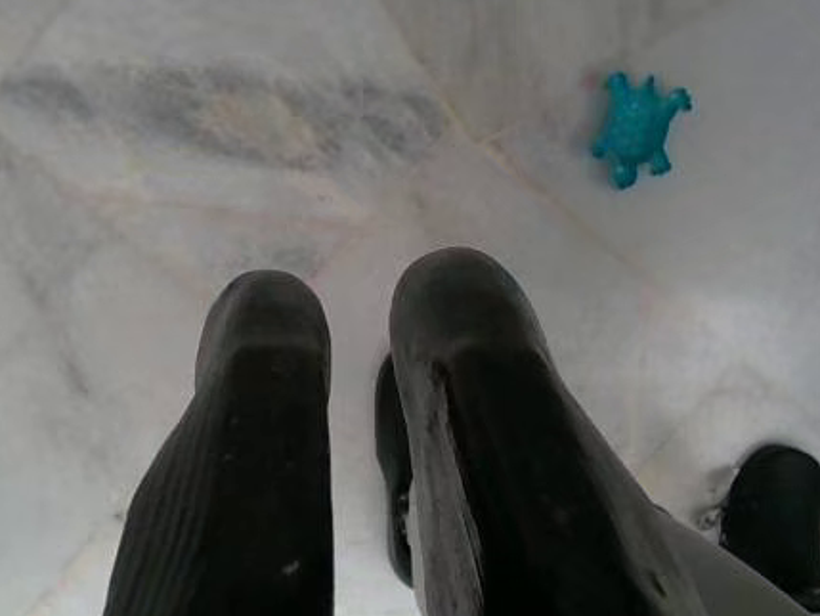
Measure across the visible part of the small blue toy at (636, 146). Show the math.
Real size ≈ 9.0 cm
Endpoints: (628, 186), (653, 76)
Size in pixels = √((653 − 628)² + (186 − 76)²) = 113 px
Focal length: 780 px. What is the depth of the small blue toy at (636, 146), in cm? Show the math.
Depth = focal length × real size / size in pixels = 780 × 9.0 / 113 = 62.1 cm
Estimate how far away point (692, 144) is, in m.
0.633
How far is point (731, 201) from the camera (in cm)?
63.2
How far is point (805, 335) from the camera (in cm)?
63.0
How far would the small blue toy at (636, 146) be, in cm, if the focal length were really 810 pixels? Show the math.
Depth = focal length × real size / size in pixels = 810 × 9.0 / 113 = 64.5 cm
